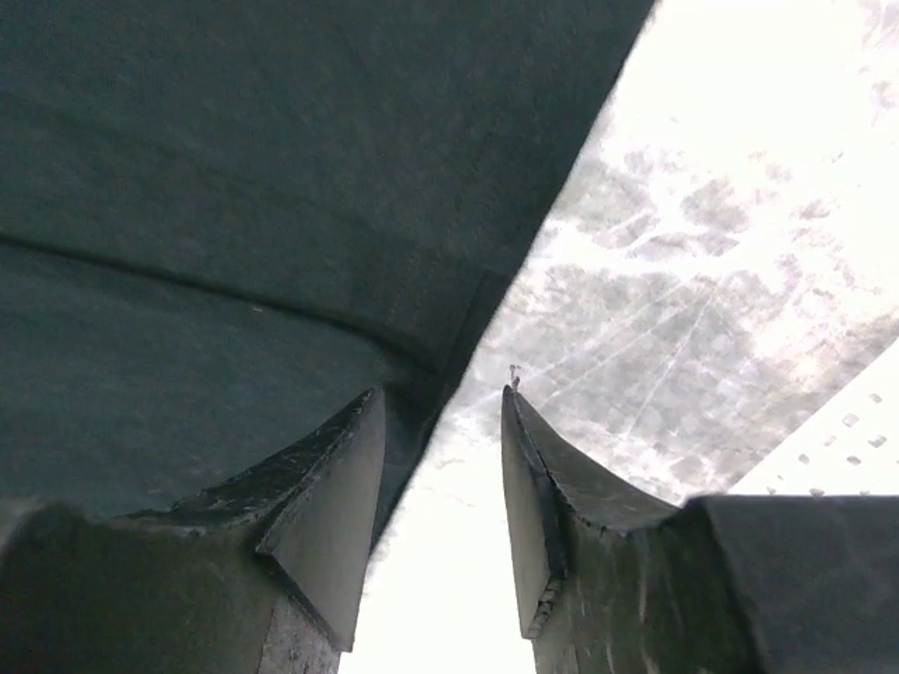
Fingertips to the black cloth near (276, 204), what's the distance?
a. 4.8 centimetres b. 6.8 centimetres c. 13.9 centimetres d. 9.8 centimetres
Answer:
b.
